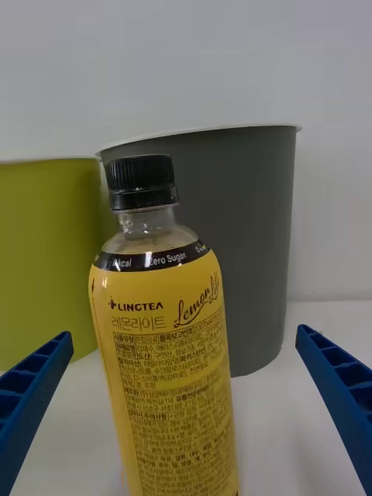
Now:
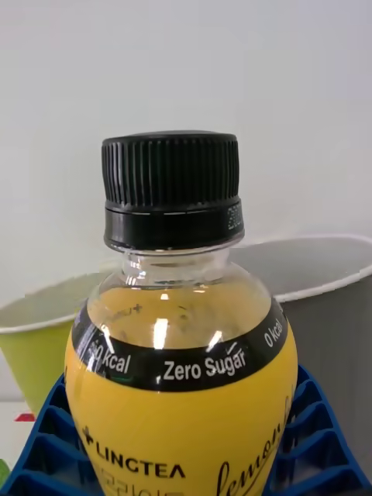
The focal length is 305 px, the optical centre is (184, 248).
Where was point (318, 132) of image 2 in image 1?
[262, 38]
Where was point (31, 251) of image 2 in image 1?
out of view
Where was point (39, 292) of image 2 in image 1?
out of view
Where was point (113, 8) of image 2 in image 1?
out of view
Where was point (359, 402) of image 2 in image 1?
[263, 258]
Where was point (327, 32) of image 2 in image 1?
out of view
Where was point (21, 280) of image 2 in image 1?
out of view
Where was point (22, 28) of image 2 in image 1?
out of view
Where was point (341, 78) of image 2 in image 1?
out of view
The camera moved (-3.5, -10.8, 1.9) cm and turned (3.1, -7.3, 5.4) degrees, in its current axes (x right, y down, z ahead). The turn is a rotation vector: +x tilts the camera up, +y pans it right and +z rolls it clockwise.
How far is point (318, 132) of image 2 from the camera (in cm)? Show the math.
Match in image 1: (262, 38)
Lens distortion: small
Corrected for the turn = (262, 38) rotated by (-3.1, 7.3, -5.4) degrees = (282, 46)
Shift in y = 46 - 132 = -86 px
Pixels from centre = 46 - 248 = -202 px
Depth = (focal length * move down - pixels from centre * move ahead) / shift = (305 * (-10.8) - (-202) * 1.9) / (-86) = (-3294 - (-383.8)) / (-86) = -2910.2 / (-86) = 33.8 cm
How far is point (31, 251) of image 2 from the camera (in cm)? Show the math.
Match in image 1: out of view, so can't triangulate
Depth: about 47.9 cm
